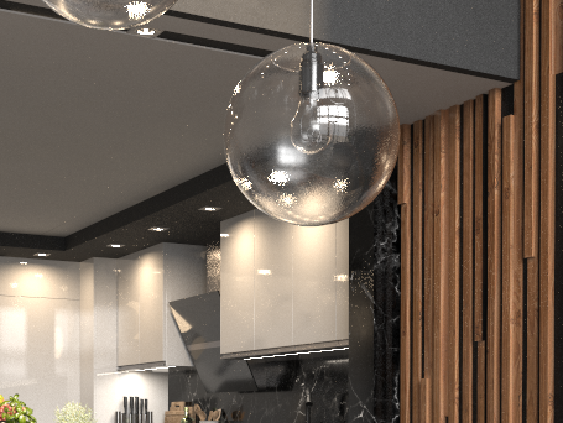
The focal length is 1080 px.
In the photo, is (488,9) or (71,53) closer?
(71,53)

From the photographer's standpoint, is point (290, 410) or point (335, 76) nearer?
point (335, 76)

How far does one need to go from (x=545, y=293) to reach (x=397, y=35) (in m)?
1.07

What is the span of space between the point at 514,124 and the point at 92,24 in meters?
3.16

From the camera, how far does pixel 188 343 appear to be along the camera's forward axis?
7.26 m

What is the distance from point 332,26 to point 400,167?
1.13 metres

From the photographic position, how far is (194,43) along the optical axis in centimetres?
397

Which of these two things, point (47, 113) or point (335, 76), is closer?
point (335, 76)

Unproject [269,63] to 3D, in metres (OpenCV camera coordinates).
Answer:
(-0.02, -0.18, 1.46)

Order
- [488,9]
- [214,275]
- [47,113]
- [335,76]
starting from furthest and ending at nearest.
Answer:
1. [214,275]
2. [47,113]
3. [488,9]
4. [335,76]

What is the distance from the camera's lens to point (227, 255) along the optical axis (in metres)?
6.56

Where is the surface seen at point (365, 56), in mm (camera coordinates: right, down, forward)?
(300, -539, 4083)

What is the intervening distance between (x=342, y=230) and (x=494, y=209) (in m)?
1.24

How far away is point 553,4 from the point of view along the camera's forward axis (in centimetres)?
425

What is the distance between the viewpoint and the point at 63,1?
137cm

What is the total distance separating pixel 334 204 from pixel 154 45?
2628mm

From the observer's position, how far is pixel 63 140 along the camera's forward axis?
5212 mm

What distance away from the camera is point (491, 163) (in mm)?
4408

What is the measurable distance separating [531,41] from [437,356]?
1282mm

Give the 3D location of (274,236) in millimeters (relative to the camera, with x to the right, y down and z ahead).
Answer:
(-41, 145, 6076)

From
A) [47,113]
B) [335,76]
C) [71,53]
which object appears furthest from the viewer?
[47,113]

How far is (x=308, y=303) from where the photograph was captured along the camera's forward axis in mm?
5685

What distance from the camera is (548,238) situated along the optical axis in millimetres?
4072
